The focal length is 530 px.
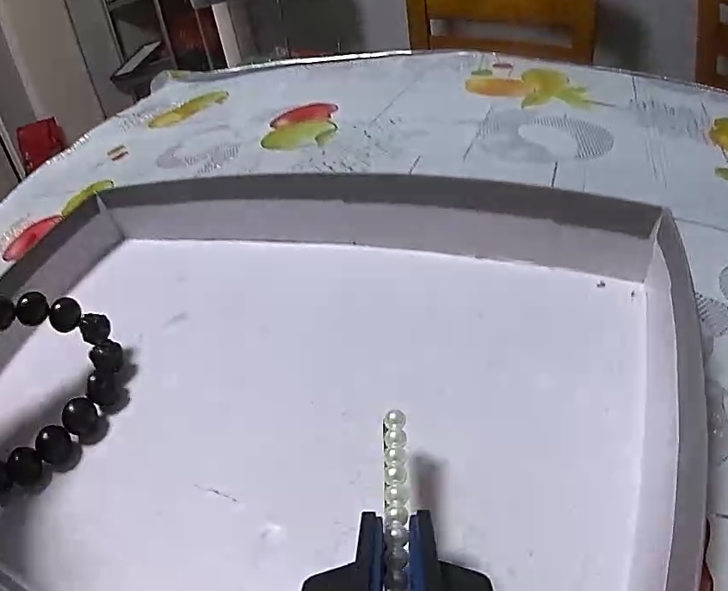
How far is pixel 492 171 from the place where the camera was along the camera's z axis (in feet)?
0.950

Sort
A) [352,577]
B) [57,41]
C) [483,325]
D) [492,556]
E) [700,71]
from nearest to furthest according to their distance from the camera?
[352,577] → [492,556] → [483,325] → [700,71] → [57,41]

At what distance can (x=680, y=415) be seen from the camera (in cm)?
11.9

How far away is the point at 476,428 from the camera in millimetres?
156

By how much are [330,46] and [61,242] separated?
1.228 metres

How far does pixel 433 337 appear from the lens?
0.189 meters

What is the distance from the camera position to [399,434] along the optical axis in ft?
0.431

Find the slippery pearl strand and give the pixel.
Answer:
[395,466]

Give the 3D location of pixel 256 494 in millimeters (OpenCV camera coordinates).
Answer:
(-33, 59, 151)

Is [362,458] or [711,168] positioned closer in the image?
[362,458]

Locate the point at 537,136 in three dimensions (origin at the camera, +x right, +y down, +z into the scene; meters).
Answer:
(0.110, -0.108, 0.324)

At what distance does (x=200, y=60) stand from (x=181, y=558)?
259.1 centimetres

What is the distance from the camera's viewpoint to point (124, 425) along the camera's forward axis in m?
0.182

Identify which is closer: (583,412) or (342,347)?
(583,412)

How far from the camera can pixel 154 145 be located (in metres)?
0.431

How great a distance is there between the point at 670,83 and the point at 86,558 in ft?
1.753

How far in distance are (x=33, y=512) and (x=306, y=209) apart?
0.560 ft

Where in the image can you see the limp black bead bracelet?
[53, 397]

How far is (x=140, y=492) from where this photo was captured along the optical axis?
0.158 metres
